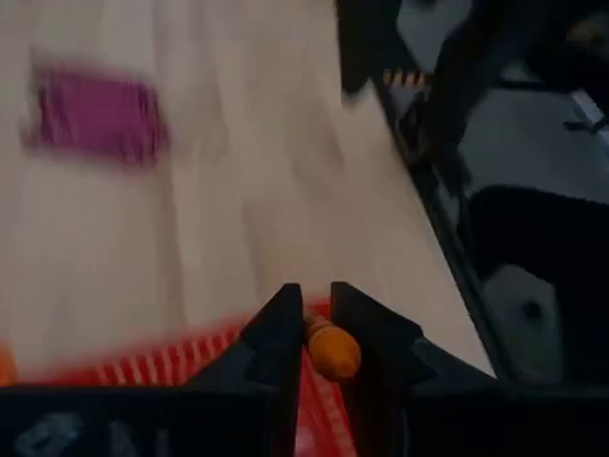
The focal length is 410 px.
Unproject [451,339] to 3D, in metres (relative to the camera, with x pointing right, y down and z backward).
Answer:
(0.101, 0.077, -0.288)

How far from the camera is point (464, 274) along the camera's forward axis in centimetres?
31.9

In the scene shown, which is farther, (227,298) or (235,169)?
(235,169)

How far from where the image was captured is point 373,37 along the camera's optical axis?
0.438 ft

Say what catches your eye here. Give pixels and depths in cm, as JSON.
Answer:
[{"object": "orange crayon", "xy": [329, 348], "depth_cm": 7.6}]

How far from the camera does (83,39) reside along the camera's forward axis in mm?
334

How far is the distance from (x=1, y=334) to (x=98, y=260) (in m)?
0.063

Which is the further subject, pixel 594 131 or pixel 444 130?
pixel 594 131

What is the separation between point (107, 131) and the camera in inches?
11.29

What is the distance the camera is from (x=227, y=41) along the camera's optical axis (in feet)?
1.256

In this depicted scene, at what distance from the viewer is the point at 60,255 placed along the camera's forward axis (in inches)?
9.48

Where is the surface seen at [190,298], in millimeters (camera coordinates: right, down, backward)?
(-70, 44, -250)

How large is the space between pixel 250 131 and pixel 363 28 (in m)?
0.211

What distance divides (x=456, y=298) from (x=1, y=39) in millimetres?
403

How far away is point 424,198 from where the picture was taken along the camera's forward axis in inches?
13.76

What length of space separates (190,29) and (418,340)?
38.7 cm

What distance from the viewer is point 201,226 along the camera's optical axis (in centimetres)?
27.8

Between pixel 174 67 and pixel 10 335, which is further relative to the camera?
pixel 174 67
